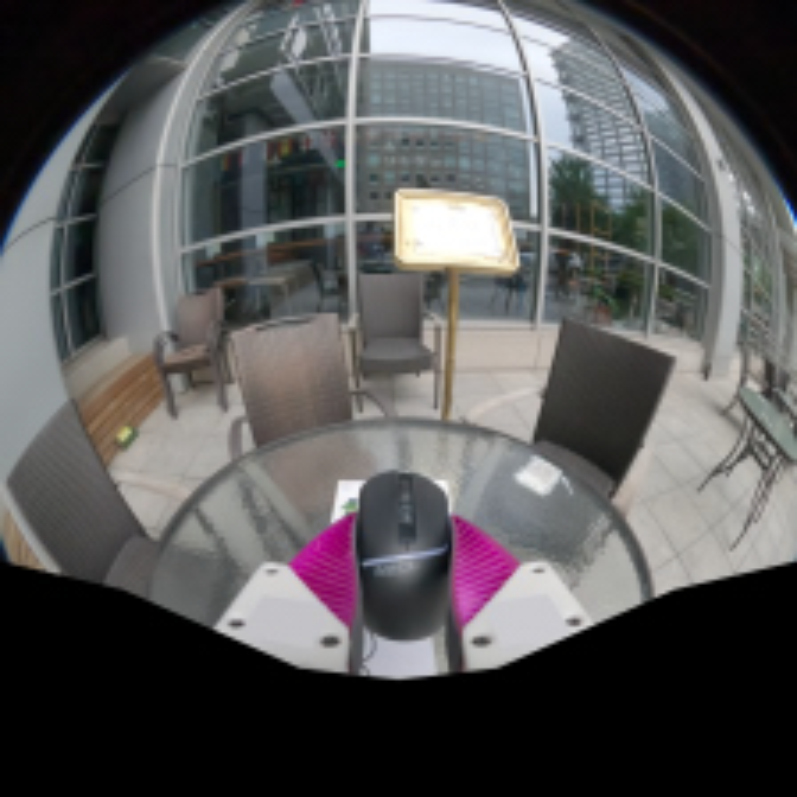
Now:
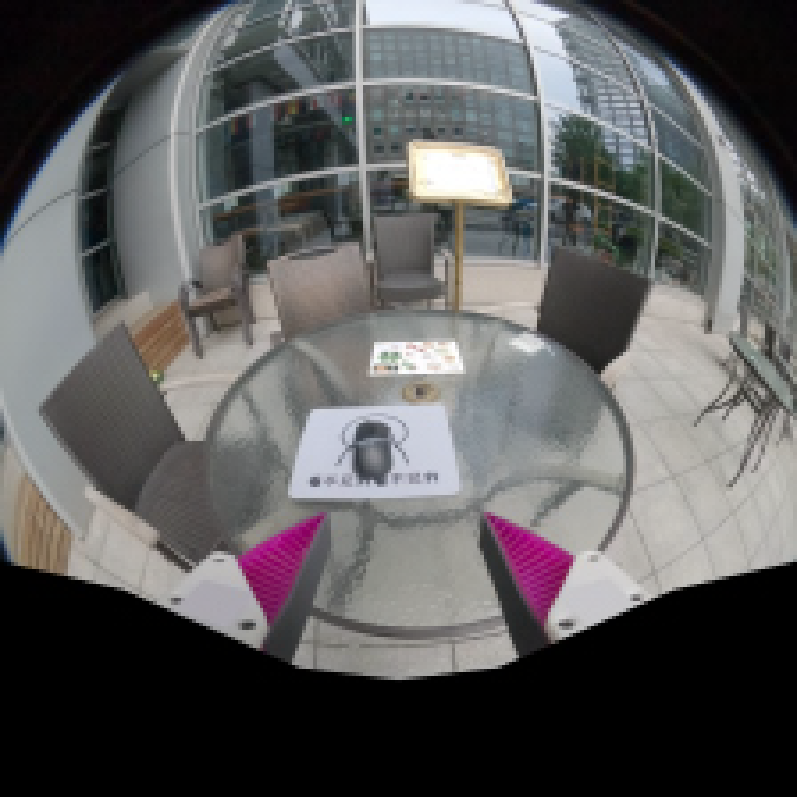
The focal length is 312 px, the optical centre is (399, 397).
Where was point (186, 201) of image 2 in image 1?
[168, 243]
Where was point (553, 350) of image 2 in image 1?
[569, 484]
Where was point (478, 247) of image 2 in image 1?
[470, 305]
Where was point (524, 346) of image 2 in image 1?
[535, 483]
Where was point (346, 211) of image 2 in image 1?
[336, 264]
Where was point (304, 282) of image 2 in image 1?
[272, 360]
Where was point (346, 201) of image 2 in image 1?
[336, 252]
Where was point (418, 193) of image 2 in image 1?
[404, 258]
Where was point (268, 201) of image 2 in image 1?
[253, 249]
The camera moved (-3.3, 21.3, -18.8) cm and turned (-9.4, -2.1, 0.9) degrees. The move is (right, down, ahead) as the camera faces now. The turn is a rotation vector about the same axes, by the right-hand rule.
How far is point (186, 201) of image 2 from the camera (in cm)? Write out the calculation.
Same point in image 1: (168, 243)
Lens distortion: too large to triangulate
Estimated depth: about 207.0 cm
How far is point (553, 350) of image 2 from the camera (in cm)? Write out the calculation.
Same point in image 1: (569, 484)
Lens distortion: too large to triangulate
Estimated depth: about 77.4 cm
